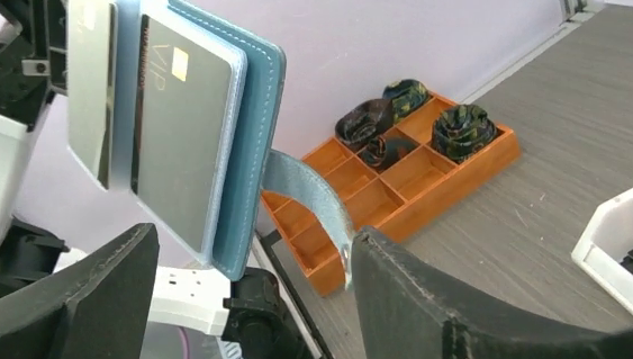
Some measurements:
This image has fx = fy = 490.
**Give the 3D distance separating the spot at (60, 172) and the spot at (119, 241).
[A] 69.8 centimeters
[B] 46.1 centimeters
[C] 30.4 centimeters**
[A] 69.8 centimeters

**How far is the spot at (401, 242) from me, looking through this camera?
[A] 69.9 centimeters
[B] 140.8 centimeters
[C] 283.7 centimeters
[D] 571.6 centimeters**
[A] 69.9 centimeters

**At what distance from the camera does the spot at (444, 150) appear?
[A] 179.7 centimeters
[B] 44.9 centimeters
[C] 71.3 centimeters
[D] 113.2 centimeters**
[C] 71.3 centimeters

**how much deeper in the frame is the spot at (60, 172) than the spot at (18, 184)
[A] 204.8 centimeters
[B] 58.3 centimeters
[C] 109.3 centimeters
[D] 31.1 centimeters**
[D] 31.1 centimeters

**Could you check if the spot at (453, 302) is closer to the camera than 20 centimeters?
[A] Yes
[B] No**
[A] Yes

